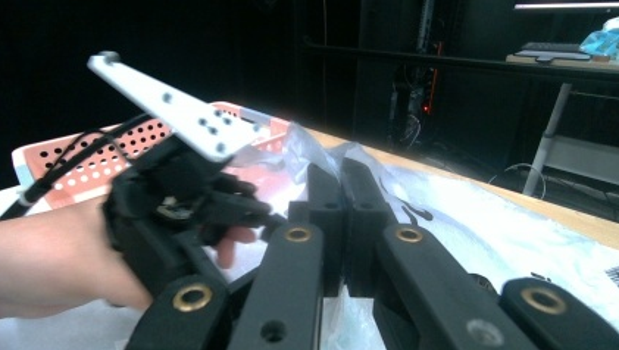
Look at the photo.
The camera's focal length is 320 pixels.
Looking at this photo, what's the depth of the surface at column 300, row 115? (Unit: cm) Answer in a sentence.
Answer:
The surface at column 300, row 115 has a depth from the camera of 148.6 cm.
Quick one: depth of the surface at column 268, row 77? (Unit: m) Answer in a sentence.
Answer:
The z-distance from the camera to the surface at column 268, row 77 is 1.488 m.
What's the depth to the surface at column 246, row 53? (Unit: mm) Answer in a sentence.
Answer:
The surface at column 246, row 53 is at a depth of 1504 mm.
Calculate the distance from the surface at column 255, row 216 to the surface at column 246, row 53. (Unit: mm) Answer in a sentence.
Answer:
Between the surface at column 255, row 216 and the surface at column 246, row 53, the distance is 1437 mm.
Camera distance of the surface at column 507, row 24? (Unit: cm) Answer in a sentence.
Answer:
The distance between the lens and the surface at column 507, row 24 is 163.2 cm.
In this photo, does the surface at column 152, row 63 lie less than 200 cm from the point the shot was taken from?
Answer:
yes
